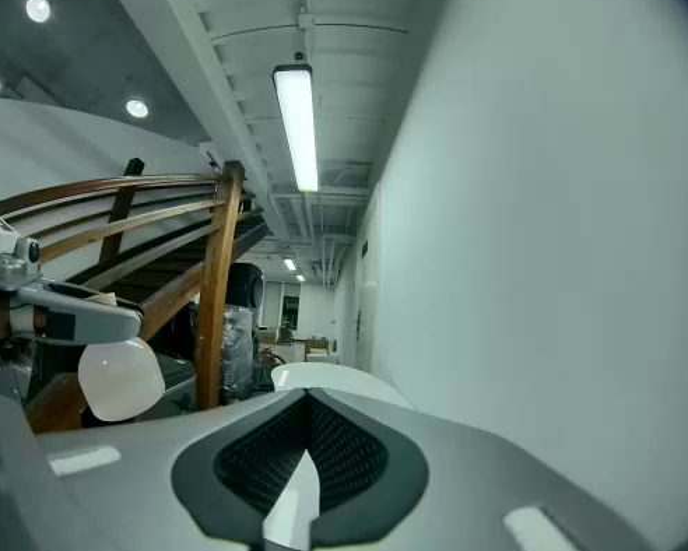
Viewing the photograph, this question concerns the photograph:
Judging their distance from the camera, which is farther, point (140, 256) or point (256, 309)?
point (256, 309)

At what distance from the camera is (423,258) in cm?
82.8

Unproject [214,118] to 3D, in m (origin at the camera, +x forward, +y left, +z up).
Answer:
(1.077, 0.805, 1.062)

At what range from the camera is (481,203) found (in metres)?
0.486

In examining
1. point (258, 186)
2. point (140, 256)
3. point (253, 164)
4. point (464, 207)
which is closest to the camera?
point (464, 207)

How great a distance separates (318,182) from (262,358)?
6.741 ft

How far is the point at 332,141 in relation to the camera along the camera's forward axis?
163.3 cm

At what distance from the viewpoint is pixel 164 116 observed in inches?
76.08

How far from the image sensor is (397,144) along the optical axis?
1.123 m

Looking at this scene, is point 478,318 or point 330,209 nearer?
point 478,318

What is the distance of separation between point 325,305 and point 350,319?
151.0cm

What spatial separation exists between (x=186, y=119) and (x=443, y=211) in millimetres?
3668

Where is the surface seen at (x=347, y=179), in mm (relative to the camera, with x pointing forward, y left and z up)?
(2128, -52, 990)

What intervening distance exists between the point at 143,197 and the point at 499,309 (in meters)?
3.046

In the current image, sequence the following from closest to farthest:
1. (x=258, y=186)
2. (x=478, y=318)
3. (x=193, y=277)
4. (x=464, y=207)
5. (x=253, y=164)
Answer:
(x=478, y=318) < (x=464, y=207) < (x=193, y=277) < (x=253, y=164) < (x=258, y=186)

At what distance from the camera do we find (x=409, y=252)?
0.974 meters

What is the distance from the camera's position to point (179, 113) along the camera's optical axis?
2054mm

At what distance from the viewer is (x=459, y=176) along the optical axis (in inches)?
22.70

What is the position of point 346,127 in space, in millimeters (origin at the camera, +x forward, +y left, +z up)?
(1492, -43, 1141)

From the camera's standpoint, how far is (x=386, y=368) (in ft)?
3.605

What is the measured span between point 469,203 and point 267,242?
10.715ft

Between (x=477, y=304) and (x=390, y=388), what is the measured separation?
623 mm
